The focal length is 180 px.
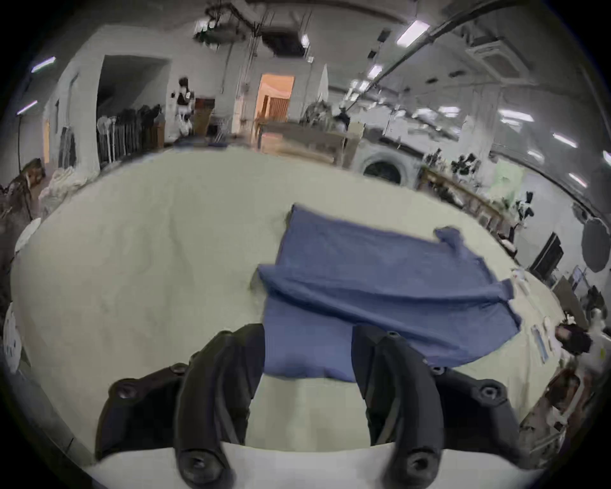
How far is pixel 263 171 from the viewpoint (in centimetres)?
56.6

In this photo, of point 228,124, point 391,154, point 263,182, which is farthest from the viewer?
point 228,124

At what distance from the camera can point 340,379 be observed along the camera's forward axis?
154 millimetres

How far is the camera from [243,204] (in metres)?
0.363

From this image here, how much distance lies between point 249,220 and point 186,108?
380.8cm

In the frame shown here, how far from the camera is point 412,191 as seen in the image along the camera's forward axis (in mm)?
919

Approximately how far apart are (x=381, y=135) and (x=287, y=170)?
1034 mm

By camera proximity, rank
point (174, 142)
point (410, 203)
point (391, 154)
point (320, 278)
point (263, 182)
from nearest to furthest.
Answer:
1. point (320, 278)
2. point (263, 182)
3. point (410, 203)
4. point (391, 154)
5. point (174, 142)

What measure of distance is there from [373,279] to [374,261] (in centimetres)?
4.3

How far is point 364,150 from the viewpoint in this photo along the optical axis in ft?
4.155

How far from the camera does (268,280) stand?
22.4 cm

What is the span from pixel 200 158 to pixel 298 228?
1.833 ft

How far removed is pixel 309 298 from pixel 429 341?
7.30 inches

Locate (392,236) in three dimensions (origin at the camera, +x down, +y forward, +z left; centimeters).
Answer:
(-1.9, 36.0, -18.5)

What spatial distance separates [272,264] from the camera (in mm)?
250

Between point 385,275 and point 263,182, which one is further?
point 263,182

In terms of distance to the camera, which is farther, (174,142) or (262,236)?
(174,142)

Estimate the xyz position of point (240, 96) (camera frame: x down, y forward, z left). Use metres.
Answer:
(-4.699, 4.227, 2.079)

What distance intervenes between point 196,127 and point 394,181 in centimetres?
471.5

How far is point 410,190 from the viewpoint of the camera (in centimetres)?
92.7

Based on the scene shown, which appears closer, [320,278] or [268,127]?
[320,278]

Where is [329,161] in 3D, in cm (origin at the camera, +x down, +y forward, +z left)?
(-79.1, 159.9, -22.8)

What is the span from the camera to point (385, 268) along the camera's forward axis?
0.285 m
